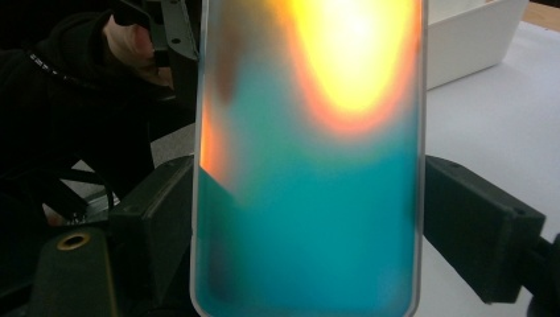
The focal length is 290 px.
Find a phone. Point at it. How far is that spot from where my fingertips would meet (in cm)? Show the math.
Where the fingertips would meet: at (302, 175), depth ~ 11.2 cm
Phone: at (309, 149), depth ~ 8.4 cm
Forward = object depth - fingertip depth = 8.4 - 11.2 = -2.8 cm
Right of the fingertips ~ 0.0 cm
Down from the fingertips ~ -0.9 cm
Distance = sqrt(forward**2 + right**2 + down**2) = sqrt((-2.8)**2 + 0.0**2 + (-0.9)**2) = 2.9 cm
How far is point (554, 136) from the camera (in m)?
0.281
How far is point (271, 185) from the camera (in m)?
0.083
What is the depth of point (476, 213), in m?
0.069
